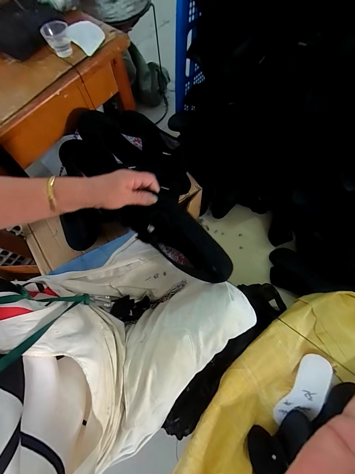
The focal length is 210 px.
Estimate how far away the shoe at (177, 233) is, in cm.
42.1
